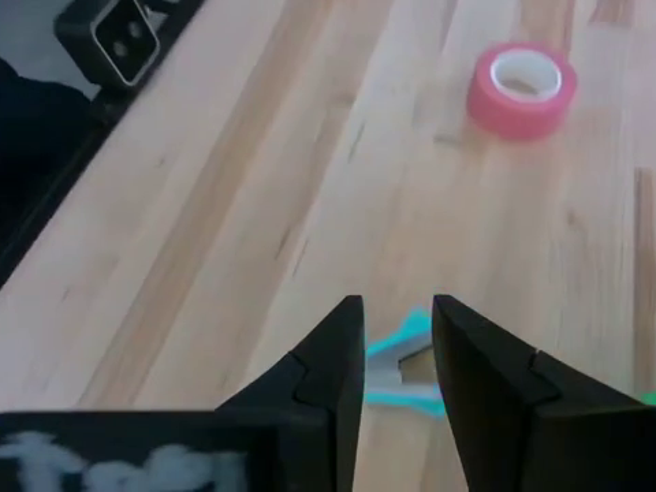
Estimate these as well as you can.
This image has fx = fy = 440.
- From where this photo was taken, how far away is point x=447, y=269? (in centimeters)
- 23 cm
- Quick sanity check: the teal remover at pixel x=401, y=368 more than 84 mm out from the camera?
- yes
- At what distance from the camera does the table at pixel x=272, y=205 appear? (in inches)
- 10 in
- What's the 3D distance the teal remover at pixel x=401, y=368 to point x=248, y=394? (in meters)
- 0.15 m
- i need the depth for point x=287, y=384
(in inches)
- 3 in
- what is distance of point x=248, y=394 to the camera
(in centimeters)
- 6 cm
